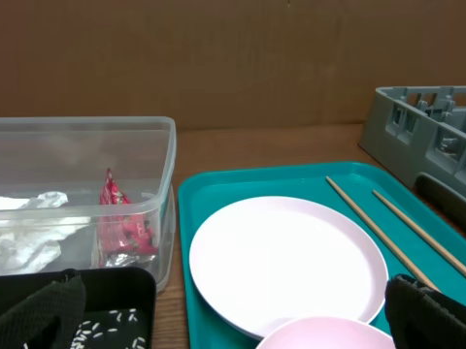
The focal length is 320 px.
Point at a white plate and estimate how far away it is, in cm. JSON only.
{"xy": [288, 265], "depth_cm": 31.3}
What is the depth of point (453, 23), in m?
0.591
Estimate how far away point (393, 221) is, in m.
0.385
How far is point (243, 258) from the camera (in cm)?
31.7
